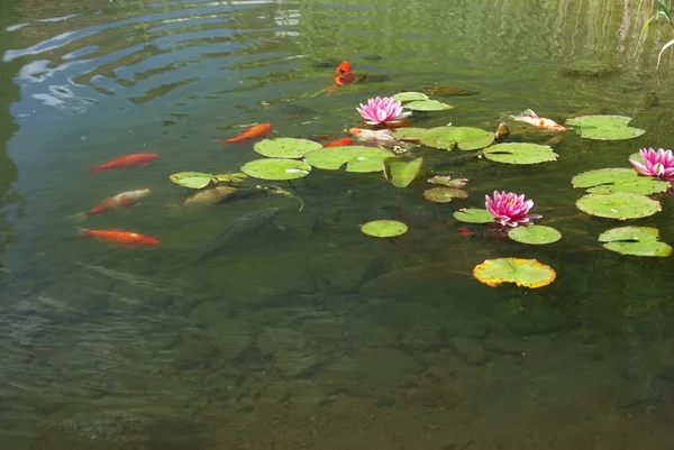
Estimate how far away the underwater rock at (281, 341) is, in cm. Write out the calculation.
Opposite edges: (258, 339), (310, 339)
Actual span: about 15.0 cm
Span in the image = 310 - 258 = 52 px
Focal length: about 790 px
Depth = focal length * actual span / span in the image = 790 * 15.0 / 52 = 227.9 cm
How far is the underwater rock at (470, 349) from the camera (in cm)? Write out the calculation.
Opposite edges: (455, 336), (483, 364)
Actual span: about 11.0 cm
Span in the image = sqrt((483 - 455)^2 + (364 - 336)^2) = 40 px
Depth = focal length * actual span / span in the image = 790 * 11.0 / 40 = 217.2 cm
